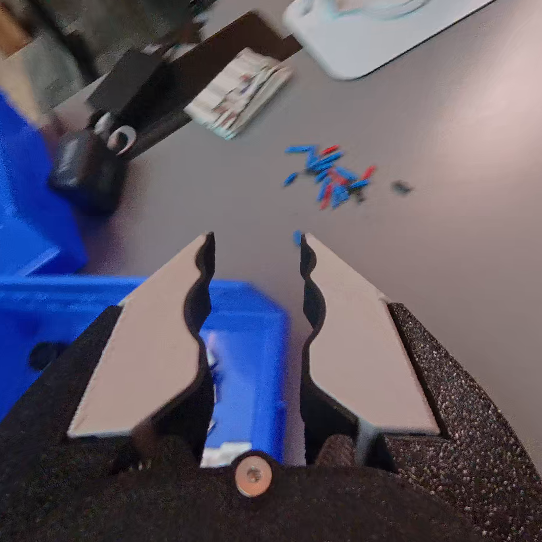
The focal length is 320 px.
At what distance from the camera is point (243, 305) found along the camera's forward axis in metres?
0.222

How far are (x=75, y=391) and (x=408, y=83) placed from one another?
0.393 metres

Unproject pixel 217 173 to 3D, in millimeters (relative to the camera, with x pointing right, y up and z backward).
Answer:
(-61, 109, -355)

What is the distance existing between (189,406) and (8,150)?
38.4 centimetres

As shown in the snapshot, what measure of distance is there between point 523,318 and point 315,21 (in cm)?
39.6

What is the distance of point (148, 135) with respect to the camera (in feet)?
1.315

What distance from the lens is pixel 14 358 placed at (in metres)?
0.312

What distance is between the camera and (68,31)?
1.851 metres

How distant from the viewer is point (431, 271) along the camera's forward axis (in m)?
0.269

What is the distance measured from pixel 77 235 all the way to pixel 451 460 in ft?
1.342

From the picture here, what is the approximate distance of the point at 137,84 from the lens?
1.301 ft

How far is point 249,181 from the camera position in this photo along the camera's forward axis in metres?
0.341

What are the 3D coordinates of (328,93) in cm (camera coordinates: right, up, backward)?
(6.3, 19.8, -35.6)

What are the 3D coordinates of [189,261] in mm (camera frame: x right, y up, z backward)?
(-29, 3, -112)

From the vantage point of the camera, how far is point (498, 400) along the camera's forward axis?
0.229 m

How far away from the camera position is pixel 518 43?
320 mm
